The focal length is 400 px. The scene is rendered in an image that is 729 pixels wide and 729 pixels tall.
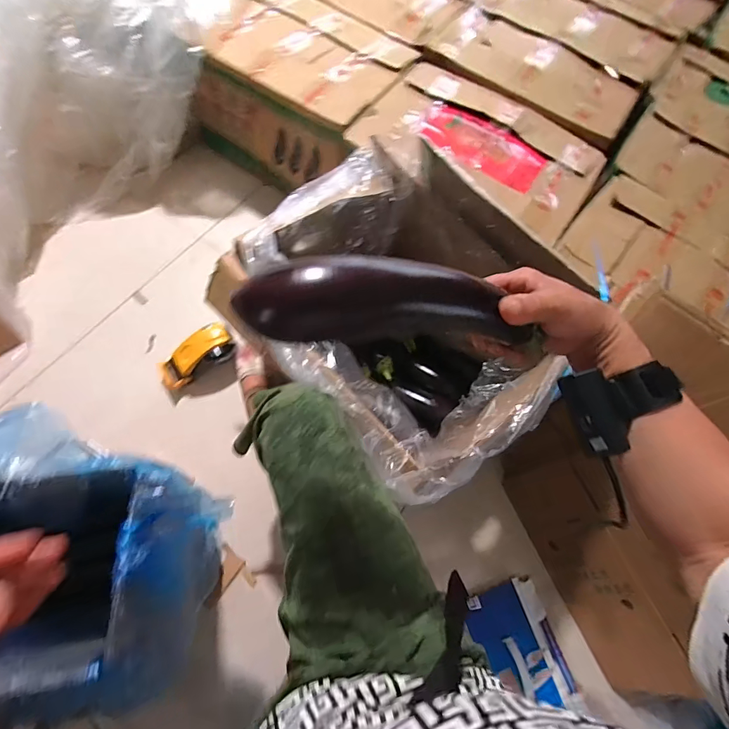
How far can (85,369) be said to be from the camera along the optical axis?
35.84 inches

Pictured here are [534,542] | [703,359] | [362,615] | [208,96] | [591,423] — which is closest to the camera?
[591,423]

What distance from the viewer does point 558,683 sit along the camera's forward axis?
0.738 meters

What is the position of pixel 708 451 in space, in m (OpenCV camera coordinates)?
(0.265, 0.067, 0.309)

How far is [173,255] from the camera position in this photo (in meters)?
1.053

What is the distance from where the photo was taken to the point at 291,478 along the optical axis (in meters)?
0.407

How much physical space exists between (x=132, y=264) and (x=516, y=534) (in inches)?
44.38

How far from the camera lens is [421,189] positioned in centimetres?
66.0

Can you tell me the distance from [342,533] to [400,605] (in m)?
0.088

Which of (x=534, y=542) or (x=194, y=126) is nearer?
(x=534, y=542)

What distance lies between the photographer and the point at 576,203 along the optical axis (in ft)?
2.622

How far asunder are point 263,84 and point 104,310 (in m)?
0.655

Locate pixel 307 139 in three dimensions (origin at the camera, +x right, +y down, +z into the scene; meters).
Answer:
(-0.133, -0.526, 0.934)

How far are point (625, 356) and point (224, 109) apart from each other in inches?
42.61

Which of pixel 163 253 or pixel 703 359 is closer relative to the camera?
pixel 703 359

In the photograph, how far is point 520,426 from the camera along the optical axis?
0.489 metres

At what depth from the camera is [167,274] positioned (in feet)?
3.423

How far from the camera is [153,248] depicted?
1.046 metres

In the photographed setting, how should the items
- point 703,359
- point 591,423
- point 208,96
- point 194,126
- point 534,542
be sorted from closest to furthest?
point 591,423 < point 703,359 < point 534,542 < point 208,96 < point 194,126

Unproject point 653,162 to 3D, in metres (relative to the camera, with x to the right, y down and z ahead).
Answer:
(0.645, -0.451, 0.893)

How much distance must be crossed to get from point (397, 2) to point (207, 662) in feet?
5.185

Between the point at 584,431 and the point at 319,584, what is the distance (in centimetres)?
28.7

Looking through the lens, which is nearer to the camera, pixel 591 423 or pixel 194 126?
pixel 591 423
